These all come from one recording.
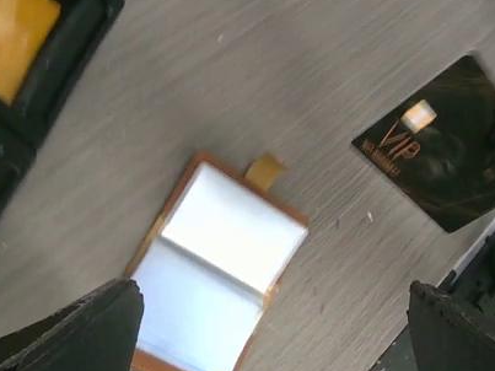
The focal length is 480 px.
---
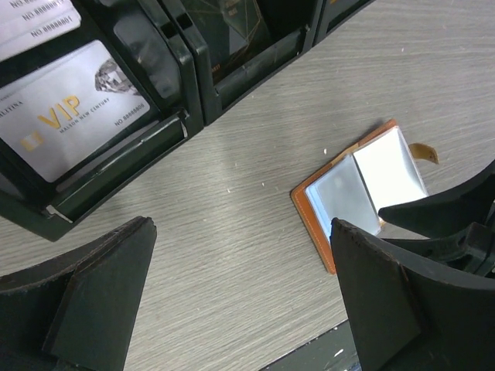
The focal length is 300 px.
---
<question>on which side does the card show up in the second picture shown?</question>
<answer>Left.</answer>
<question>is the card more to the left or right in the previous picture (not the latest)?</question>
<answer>Right.</answer>
